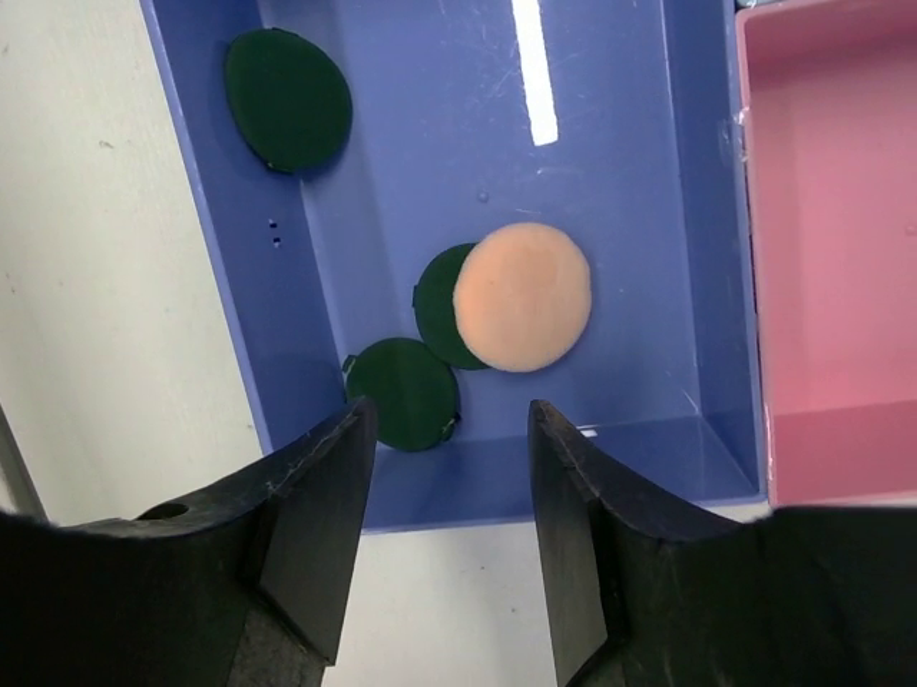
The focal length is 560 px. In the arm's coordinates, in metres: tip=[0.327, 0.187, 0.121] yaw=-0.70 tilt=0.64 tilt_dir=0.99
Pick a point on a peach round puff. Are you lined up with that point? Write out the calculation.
Peach round puff: at (525, 298)
Going straight down, the gripper lands at: (476, 342)
Error right in the picture ~ 0.019 m
Error up in the picture ~ 0.018 m
Picture right, in the arm's axes = (cos(yaw), sin(yaw)) = (cos(-0.70), sin(-0.70)) = (0.765, -0.644)
Picture up, in the arm's axes = (-sin(yaw), cos(yaw)) = (0.644, 0.765)
Move = error right * picture right + error up * picture up = 0.019 * (0.765, -0.644) + 0.018 * (0.644, 0.765) = (0.026, 0.002) m
Target = tip + move = (0.327, 0.187) + (0.026, 0.002) = (0.353, 0.189) m
Distance to move = sqrt(0.026**2 + 0.002**2) = 0.026 m
Lined up (within 0.02 m)? 0.026 >= 0.02, so no
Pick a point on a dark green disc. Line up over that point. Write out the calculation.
Dark green disc: at (433, 302)
Going straight down, the gripper lands at: (476, 342)
Error right in the picture ~ -0.020 m
Error up in the picture ~ 0.012 m
Picture right, in the arm's axes = (cos(yaw), sin(yaw)) = (cos(-0.70), sin(-0.70)) = (0.765, -0.644)
Picture up, in the arm's axes = (-sin(yaw), cos(yaw)) = (0.644, 0.765)
Move = error right * picture right + error up * picture up = -0.020 * (0.765, -0.644) + 0.012 * (0.644, 0.765) = (-0.008, 0.022) m
Target = tip + move = (0.327, 0.187) + (-0.008, 0.022) = (0.319, 0.209) m
Distance to move = sqrt((-0.008)**2 + 0.022**2) = 0.023 m
Lined up before moving (within 0.02 m)? 0.023 >= 0.02, so no
